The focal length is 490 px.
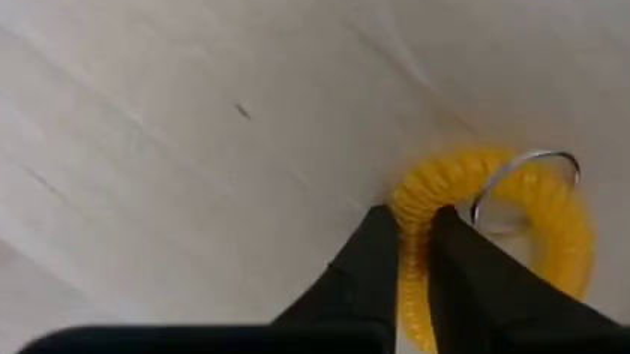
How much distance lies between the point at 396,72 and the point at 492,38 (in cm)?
1.8

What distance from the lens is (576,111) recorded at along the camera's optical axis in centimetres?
8.5

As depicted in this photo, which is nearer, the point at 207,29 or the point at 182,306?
the point at 207,29

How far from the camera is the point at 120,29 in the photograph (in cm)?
9.5

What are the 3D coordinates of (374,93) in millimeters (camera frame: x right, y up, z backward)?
(11, 16, -91)

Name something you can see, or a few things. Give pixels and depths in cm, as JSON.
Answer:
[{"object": "orange spring keychain", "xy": [539, 224], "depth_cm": 9.4}]

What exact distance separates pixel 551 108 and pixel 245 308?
80 millimetres

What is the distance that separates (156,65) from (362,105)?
0.135ft

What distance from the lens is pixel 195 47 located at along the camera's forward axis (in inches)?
3.70

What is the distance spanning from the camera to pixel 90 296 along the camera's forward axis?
124mm

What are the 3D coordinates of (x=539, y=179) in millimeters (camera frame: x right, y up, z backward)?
(44, 0, -91)

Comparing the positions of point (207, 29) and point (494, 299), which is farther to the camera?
point (207, 29)

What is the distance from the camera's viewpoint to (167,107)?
0.329 ft

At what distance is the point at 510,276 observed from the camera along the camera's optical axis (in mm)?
70

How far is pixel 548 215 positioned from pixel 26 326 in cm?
12.9

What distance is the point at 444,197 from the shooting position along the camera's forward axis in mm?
95

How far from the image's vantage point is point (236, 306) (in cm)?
11.8

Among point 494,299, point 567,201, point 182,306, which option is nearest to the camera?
point 494,299
